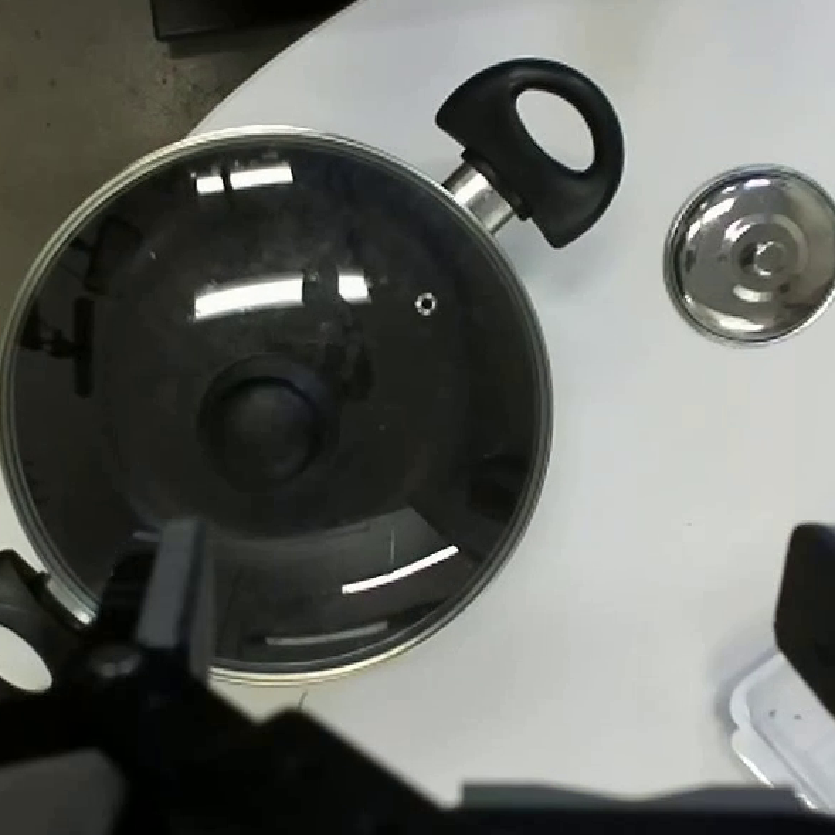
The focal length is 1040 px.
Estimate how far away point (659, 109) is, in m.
0.540
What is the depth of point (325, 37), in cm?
54.8
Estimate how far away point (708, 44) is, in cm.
53.4
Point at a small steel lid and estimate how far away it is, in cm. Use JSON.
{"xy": [753, 257], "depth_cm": 53.5}
